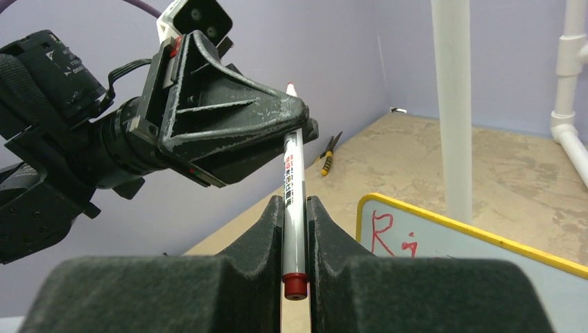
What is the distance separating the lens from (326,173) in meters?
0.71

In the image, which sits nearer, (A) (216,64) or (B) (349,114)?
(A) (216,64)

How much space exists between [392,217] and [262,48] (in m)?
0.51

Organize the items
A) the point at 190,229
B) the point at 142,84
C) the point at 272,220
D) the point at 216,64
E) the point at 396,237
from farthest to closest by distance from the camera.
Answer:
1. the point at 190,229
2. the point at 142,84
3. the point at 396,237
4. the point at 216,64
5. the point at 272,220

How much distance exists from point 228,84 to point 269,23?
0.52 metres

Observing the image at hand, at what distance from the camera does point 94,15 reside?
475 millimetres

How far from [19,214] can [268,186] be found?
53.8cm

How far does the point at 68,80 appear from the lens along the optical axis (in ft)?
0.68

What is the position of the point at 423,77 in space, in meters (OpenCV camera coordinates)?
(0.319, -0.240, 0.773)

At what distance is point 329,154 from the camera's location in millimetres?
753

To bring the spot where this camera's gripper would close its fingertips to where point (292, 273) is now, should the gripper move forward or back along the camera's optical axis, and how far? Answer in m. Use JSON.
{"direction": "back", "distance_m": 0.041}

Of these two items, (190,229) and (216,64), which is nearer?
(216,64)

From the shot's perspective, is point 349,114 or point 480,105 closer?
point 480,105

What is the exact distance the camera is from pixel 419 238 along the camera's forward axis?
0.808 feet

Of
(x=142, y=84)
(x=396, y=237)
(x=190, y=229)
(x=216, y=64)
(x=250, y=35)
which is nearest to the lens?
(x=216, y=64)

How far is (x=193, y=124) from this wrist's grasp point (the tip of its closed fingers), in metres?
0.09

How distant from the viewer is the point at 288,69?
691 mm

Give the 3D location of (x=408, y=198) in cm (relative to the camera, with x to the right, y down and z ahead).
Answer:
(20.4, 5.1, 56.2)

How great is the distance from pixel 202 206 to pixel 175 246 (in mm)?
105

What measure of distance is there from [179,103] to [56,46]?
0.344ft

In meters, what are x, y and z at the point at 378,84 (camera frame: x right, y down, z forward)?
(0.225, -0.245, 0.862)

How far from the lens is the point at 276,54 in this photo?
665 millimetres

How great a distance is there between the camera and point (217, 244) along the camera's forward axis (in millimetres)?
627

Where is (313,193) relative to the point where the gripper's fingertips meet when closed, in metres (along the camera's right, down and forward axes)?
(0.033, 0.024, 0.521)

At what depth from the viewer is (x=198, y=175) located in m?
0.20

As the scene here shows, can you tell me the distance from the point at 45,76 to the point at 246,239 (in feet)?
0.66

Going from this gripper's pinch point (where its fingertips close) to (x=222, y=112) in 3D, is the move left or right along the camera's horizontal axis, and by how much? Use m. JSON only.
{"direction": "left", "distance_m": 0.044}
